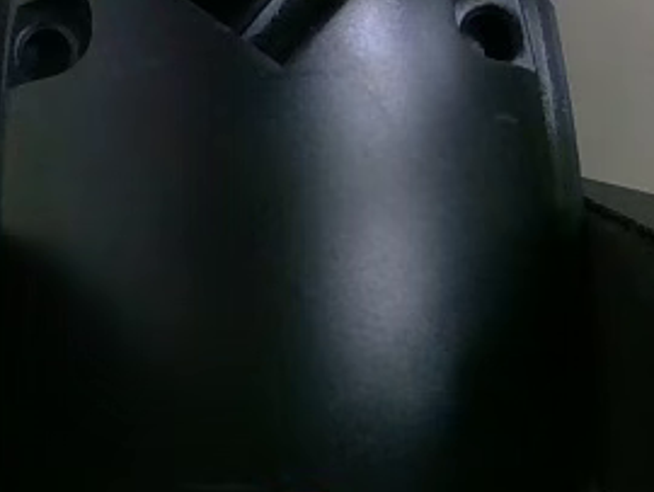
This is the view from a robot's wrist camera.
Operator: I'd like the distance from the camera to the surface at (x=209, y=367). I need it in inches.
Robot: The surface at (x=209, y=367) is at a depth of 3.3 inches.
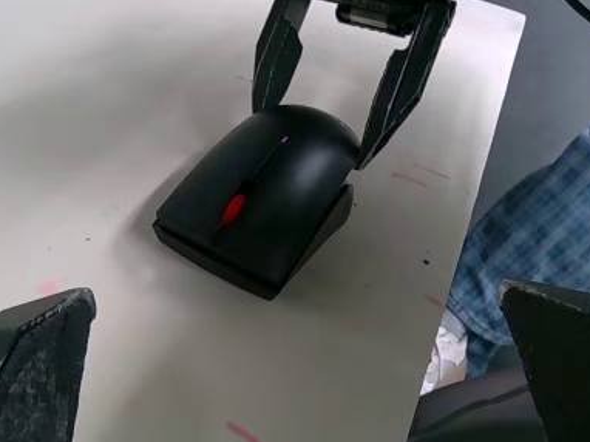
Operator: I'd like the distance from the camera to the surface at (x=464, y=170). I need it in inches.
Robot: The surface at (x=464, y=170) is at a depth of 14.3 inches.
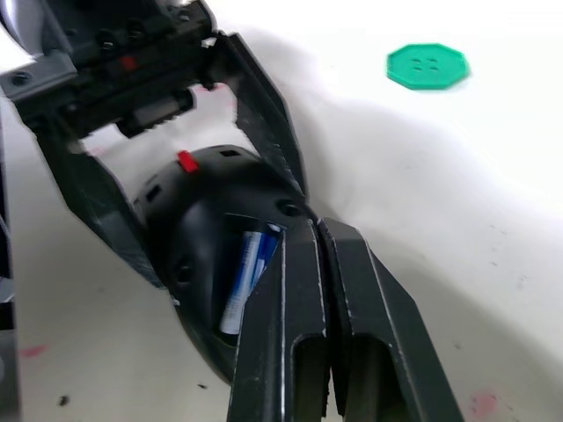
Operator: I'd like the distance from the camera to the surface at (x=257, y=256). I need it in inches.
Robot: The surface at (x=257, y=256) is at a depth of 4.5 inches.
